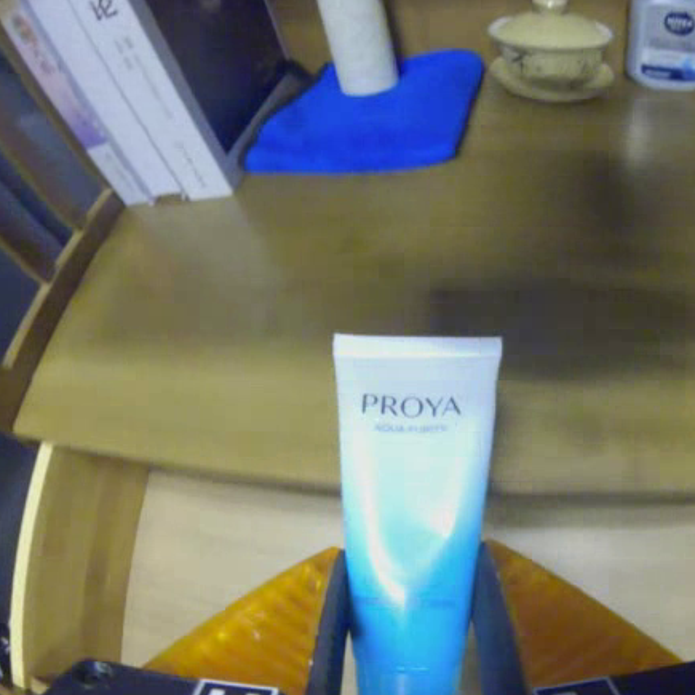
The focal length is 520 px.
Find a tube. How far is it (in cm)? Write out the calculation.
Location: (416, 520)
Opposite edges: (345, 527), (480, 527)
Size in pixels = 480 - 345 = 135 px
Physical size: about 3.3 cm
Distance from the camera = focal length * physical size / size in pixels = 520 * 3.3 / 135 = 12.7 cm
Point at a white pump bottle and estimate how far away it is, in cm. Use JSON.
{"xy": [353, 7], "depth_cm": 26.6}
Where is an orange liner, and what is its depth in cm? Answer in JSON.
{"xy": [254, 630], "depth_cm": 8.8}
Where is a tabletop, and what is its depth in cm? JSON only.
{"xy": [595, 296], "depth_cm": 22.0}
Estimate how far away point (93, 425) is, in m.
0.221
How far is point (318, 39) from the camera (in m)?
0.328
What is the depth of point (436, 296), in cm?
23.3
